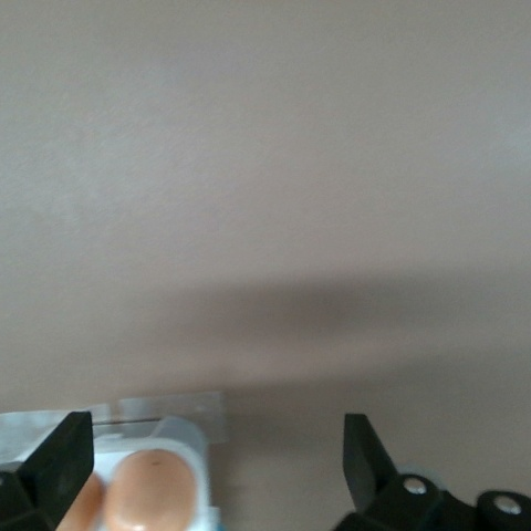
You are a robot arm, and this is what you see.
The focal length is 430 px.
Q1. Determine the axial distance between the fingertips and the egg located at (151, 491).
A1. ~2.3 cm

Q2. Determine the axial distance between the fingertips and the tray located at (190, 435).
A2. ~6.0 cm

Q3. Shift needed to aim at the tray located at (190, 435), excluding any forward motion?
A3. left by 2.0 cm, down by 3.7 cm

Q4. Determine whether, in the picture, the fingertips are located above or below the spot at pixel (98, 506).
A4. above

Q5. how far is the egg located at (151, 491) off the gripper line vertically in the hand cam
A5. down by 4.4 cm

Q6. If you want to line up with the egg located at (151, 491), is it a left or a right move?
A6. left

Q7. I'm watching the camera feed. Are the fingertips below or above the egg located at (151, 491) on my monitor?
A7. above

